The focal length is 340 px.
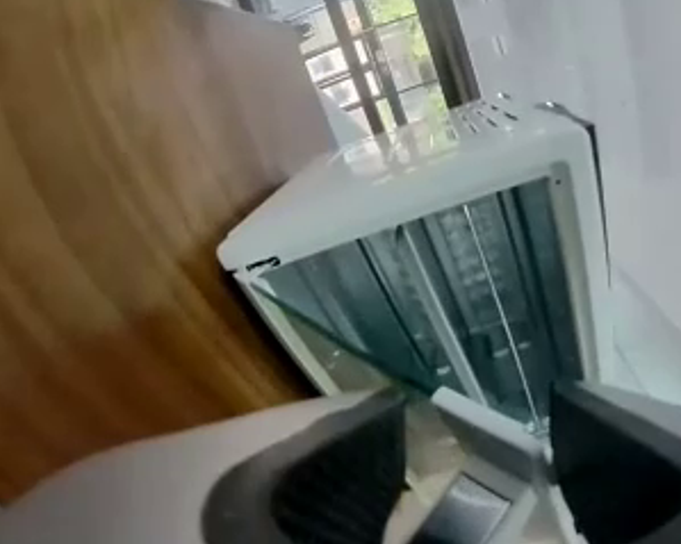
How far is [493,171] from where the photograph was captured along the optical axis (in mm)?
174

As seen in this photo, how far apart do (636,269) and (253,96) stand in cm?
334.0

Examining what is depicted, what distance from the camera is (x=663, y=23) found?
1836 millimetres

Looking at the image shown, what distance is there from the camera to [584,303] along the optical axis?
209 millimetres

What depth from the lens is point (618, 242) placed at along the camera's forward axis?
2.79 metres

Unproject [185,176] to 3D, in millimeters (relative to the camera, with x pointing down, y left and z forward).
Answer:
(-66, 117, 258)

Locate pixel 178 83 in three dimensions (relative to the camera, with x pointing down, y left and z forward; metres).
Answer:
(-0.145, 0.141, 0.265)

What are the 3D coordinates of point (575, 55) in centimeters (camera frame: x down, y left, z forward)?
(-302.4, -302.6, 336.6)

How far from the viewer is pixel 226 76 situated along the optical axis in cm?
33.1

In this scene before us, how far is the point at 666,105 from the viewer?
228.9cm

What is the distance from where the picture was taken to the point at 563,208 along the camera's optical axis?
6.99 inches

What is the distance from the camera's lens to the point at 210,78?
0.31m

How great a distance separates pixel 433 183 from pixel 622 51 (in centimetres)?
465.6

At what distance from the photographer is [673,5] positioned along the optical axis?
63.73 inches
